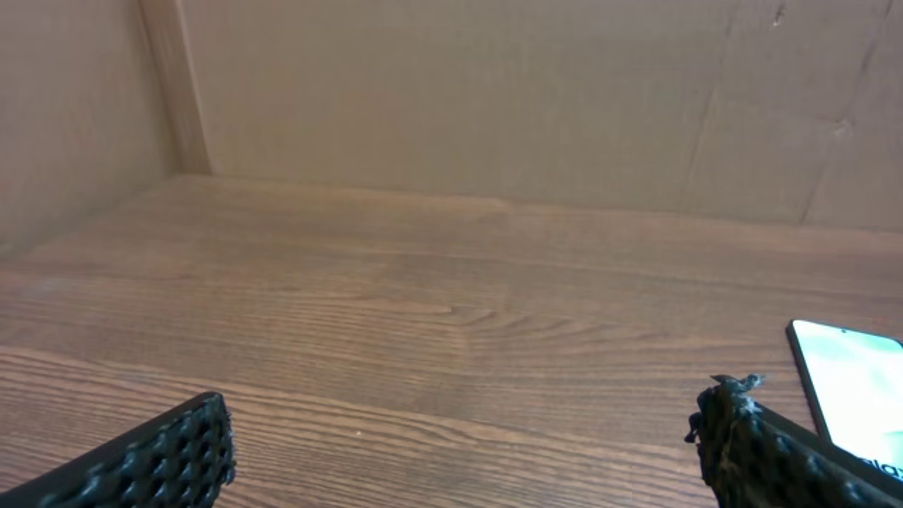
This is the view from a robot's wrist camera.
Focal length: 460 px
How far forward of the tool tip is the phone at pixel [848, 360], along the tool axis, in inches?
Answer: 7.8 in
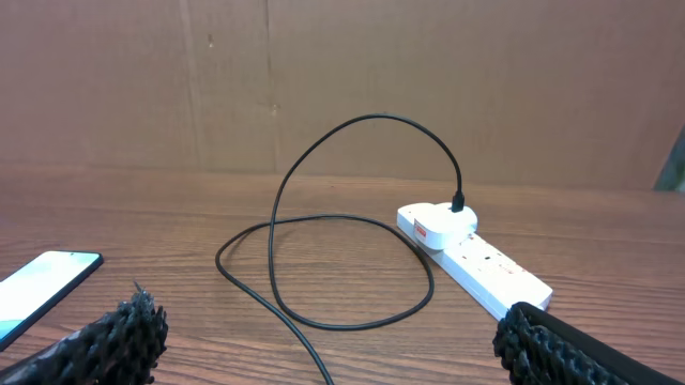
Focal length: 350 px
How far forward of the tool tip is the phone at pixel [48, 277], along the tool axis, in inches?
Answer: 8.7 in
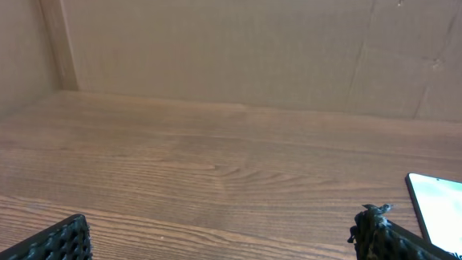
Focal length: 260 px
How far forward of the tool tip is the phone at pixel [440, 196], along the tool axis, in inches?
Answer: 7.8 in
